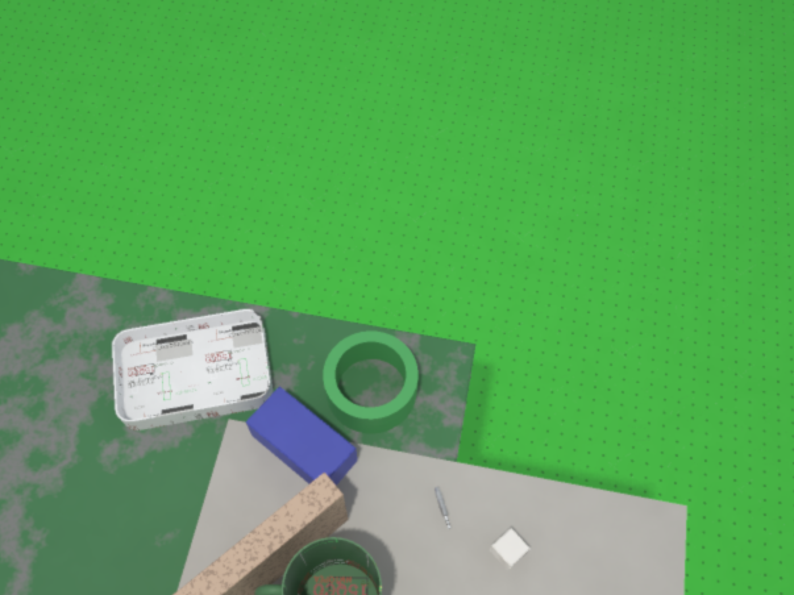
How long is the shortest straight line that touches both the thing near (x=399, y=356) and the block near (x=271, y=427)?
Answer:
21mm.
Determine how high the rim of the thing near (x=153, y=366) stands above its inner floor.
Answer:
27mm.
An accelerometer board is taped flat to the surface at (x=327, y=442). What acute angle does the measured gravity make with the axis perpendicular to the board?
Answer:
0 deg.
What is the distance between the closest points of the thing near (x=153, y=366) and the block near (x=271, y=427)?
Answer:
13mm.
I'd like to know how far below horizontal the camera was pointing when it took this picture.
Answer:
62 deg.
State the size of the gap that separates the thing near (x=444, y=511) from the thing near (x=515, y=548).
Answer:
44mm.
